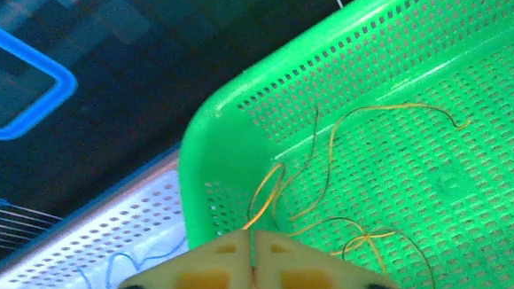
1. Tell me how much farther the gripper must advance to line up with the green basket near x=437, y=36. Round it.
23 centimetres or so.
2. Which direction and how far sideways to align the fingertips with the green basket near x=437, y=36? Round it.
16 centimetres right, roughly.
